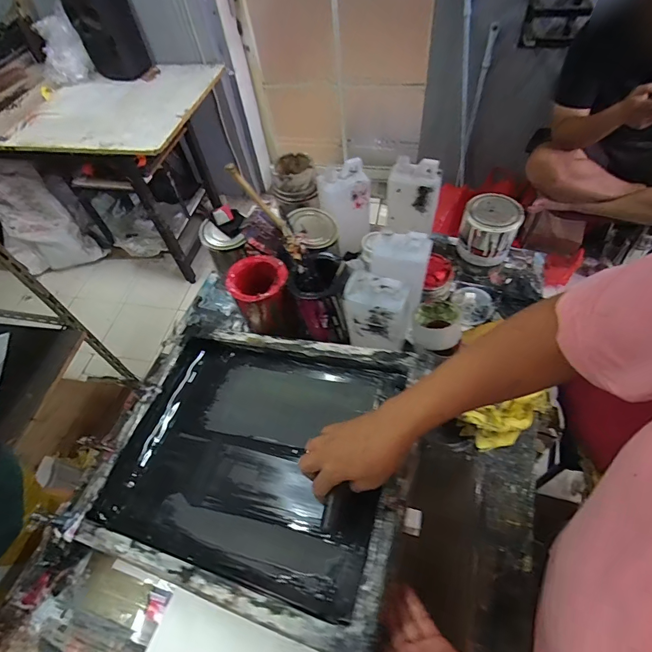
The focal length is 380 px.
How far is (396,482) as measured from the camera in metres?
0.499

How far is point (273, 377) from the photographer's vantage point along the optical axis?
0.690 m

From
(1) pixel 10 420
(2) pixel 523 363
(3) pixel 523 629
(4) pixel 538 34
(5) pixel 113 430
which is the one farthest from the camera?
(4) pixel 538 34

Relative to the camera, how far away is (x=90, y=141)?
1497mm

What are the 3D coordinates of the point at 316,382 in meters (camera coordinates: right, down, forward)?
(-0.017, 0.100, 0.670)

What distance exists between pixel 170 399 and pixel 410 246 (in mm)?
516

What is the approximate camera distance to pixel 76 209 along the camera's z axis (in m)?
2.061

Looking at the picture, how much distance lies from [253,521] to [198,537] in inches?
3.50

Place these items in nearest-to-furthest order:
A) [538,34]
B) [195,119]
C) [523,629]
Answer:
[523,629], [538,34], [195,119]

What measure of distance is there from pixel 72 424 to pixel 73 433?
38 millimetres

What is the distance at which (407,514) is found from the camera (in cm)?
60.4

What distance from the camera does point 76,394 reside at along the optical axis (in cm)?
169.1

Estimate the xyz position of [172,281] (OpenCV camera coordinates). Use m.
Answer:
(-0.813, -0.237, 2.045)

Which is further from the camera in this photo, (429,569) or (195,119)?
(195,119)

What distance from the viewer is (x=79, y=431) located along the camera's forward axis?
1668 mm

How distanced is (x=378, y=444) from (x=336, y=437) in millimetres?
54

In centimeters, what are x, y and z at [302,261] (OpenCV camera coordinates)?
(-4.2, -11.8, 70.2)

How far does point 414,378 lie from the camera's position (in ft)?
1.925

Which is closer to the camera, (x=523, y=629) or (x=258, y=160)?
(x=523, y=629)

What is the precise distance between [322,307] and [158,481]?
0.399 m

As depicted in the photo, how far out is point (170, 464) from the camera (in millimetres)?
646

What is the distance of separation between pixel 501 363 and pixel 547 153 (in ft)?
4.147
